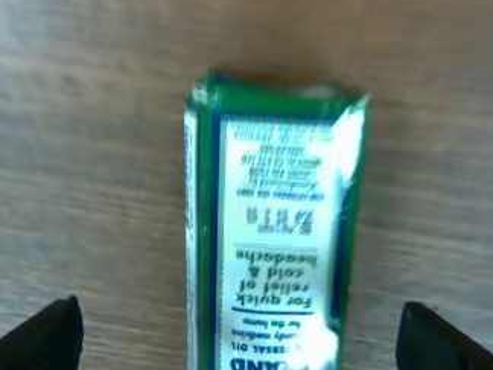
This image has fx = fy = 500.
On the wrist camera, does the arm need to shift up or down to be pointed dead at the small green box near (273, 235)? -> up
